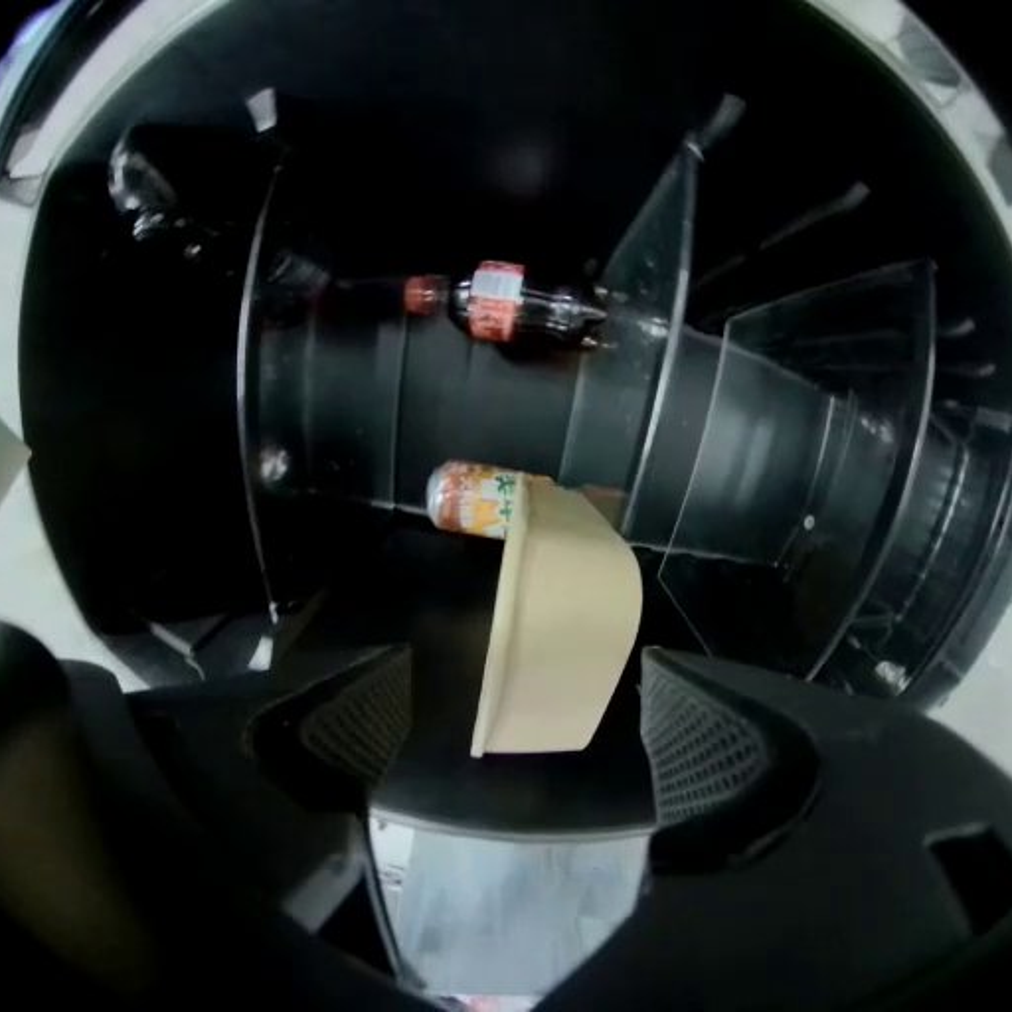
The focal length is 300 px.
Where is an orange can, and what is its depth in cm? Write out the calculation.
Pixel: (475, 499)
Endpoints: (464, 533), (477, 465)
Size in the image = √((477 - 464)² + (533 - 465)²) = 69 px
True size ≈ 6.1 cm
Depth = focal length × true size / size in the image = 300 × 6.1 / 69 = 26.5 cm
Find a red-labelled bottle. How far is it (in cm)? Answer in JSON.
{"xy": [505, 301], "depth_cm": 19.9}
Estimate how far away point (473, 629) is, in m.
0.22
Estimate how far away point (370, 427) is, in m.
0.34
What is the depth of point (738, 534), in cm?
38.7
